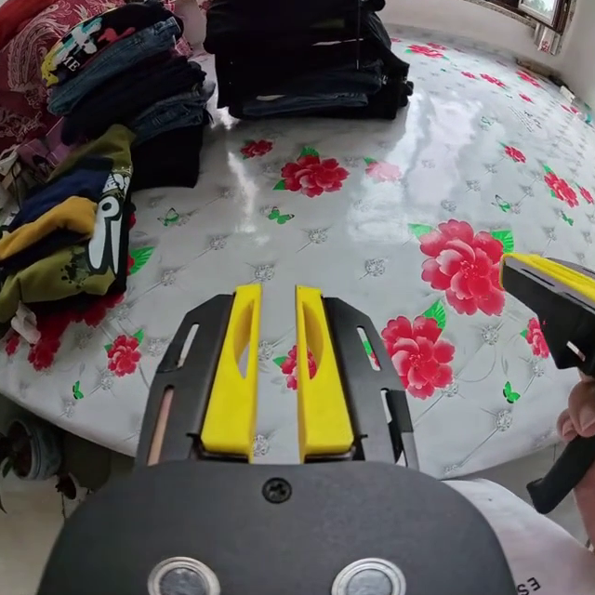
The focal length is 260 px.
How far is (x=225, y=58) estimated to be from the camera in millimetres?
512

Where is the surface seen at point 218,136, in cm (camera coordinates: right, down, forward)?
(-25.4, -52.9, 73.4)

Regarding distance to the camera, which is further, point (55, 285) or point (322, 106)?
point (322, 106)

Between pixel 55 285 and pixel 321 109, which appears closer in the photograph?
pixel 55 285

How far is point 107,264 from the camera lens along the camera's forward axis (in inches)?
16.85

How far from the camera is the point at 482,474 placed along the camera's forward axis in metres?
0.33

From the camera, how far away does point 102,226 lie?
42.5 centimetres

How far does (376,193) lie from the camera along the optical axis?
0.57 m

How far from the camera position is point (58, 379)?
17.45 inches

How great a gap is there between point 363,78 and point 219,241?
0.59 meters

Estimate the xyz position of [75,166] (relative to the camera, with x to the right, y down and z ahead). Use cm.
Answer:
(-53.3, -31.1, 43.7)

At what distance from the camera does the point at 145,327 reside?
48.8 centimetres

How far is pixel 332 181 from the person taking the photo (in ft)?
1.97

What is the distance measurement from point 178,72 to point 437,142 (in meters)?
0.77

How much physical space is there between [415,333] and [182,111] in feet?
2.62

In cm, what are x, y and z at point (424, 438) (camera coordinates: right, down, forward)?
(20.9, 23.0, 36.5)

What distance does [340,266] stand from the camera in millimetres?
507

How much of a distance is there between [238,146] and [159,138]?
0.788 ft

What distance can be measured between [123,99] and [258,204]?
49.4 centimetres

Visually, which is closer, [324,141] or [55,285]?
[55,285]

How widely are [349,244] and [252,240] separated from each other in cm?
20.6
